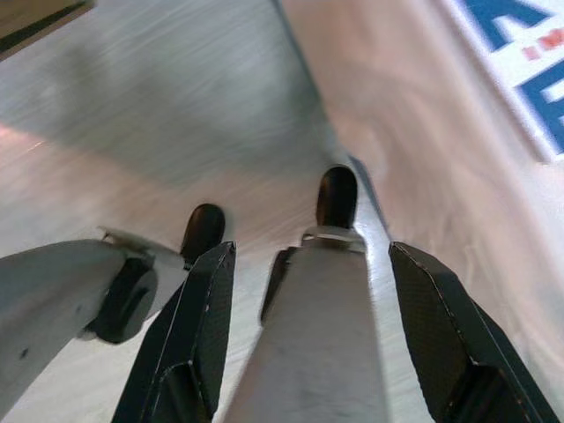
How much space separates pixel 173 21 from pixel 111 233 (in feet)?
1.526

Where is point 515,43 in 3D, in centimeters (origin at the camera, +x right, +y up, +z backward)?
(11.0, 7.7, -16.8)

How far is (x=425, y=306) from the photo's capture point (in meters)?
0.086

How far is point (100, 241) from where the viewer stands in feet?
1.096

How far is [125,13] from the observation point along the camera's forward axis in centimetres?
67.1

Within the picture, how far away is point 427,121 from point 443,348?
0.634 feet

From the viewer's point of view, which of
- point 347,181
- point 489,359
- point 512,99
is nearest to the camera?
point 489,359

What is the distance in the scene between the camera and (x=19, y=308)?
21.4cm

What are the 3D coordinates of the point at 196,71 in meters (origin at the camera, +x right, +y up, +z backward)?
(-0.159, 0.247, -0.654)

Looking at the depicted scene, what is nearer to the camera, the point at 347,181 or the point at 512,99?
the point at 512,99

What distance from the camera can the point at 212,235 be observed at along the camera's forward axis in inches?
25.92

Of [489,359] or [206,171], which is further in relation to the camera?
[206,171]

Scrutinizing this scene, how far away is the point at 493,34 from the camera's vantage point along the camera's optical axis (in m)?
0.173

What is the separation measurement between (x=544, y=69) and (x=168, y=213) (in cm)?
61.7

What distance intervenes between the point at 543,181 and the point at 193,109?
23.15 inches

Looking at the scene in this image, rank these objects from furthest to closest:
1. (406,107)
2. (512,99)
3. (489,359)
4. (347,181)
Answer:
1. (347,181)
2. (406,107)
3. (512,99)
4. (489,359)

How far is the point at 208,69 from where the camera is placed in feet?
2.132

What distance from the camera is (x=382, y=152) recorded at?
33.7 centimetres

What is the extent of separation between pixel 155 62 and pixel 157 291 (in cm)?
47.4

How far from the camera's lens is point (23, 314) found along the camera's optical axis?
21.4 centimetres

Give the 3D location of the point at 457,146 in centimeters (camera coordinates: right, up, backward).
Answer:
(10.7, 3.6, -21.7)

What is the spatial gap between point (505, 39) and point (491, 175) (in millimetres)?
71
